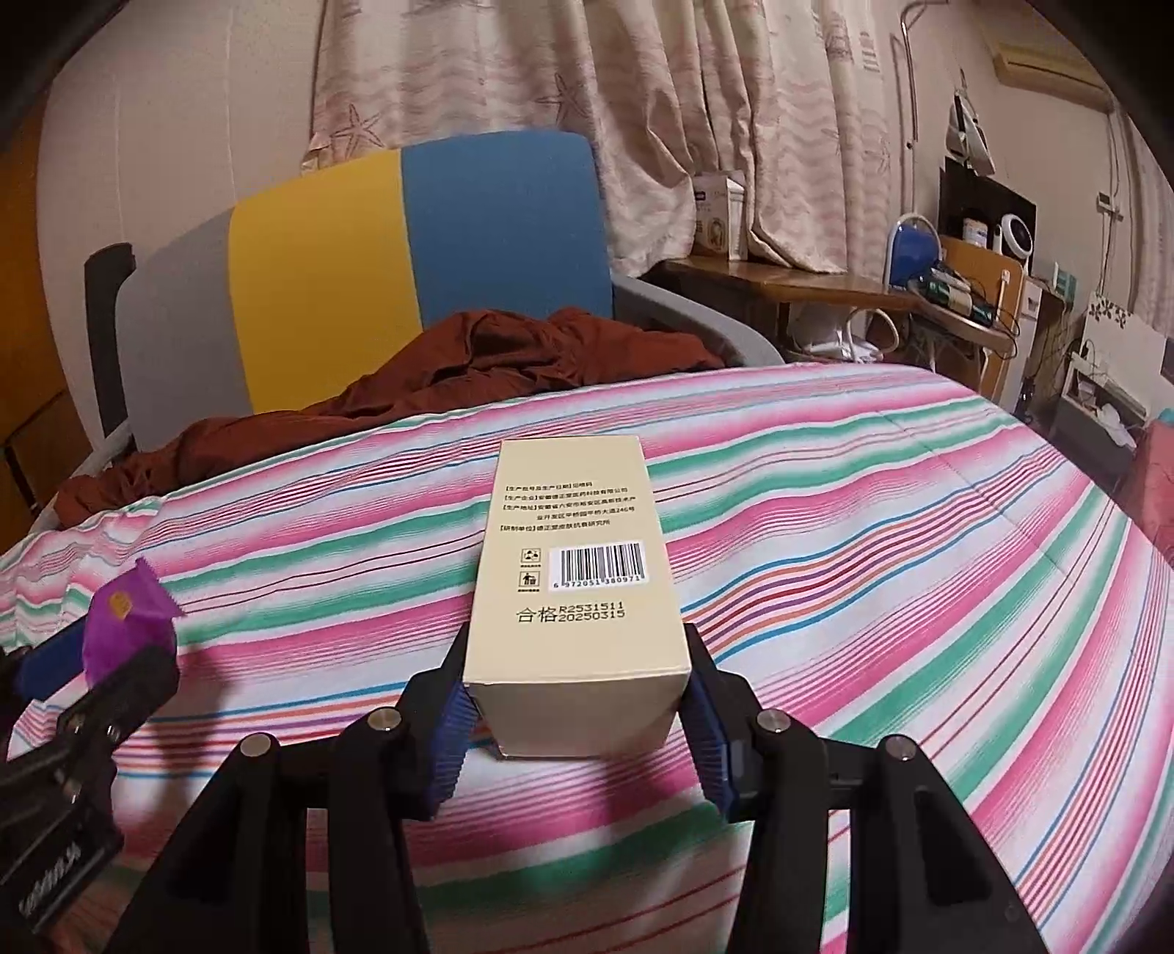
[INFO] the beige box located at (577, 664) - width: 48mm
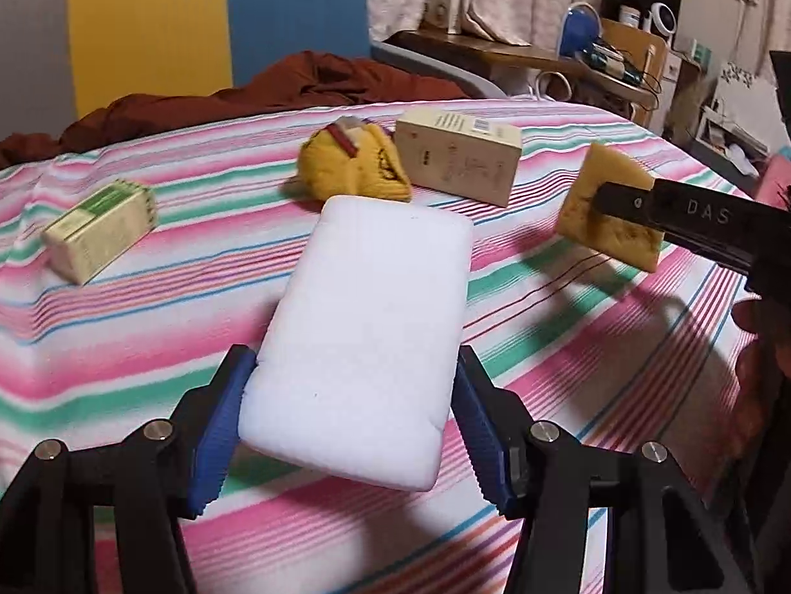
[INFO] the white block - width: 54mm
